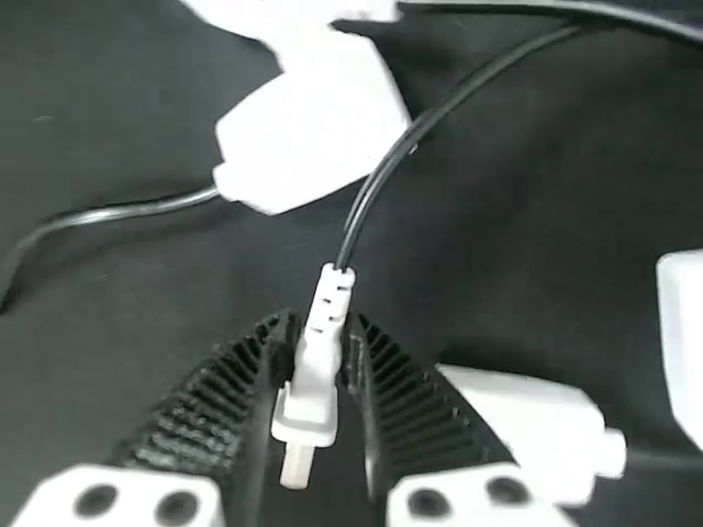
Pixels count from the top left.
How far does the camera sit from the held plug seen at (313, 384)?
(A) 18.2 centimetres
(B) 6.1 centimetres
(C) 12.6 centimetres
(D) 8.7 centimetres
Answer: C
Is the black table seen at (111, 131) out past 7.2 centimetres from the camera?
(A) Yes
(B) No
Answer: A
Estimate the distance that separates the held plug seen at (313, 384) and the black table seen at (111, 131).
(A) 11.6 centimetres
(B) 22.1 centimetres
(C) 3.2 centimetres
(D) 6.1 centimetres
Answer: A
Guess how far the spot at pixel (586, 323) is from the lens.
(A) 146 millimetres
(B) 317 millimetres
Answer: A
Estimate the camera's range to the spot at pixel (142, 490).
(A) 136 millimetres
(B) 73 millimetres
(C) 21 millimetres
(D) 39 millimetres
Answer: B
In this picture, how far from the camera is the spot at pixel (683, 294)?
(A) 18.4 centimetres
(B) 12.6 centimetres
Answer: B
